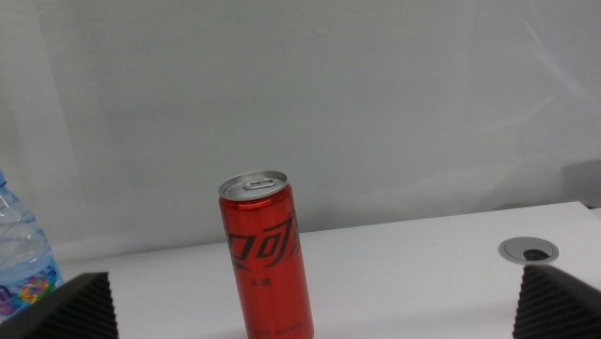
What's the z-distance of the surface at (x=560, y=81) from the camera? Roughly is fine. It's roughly 0.60 meters from the lens.
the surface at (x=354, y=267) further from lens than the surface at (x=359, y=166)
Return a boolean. False
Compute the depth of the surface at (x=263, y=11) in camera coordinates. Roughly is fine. 0.54 meters.
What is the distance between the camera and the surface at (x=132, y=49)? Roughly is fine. Looks like 0.54 meters.
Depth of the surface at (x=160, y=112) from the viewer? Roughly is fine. Looks like 0.57 meters.
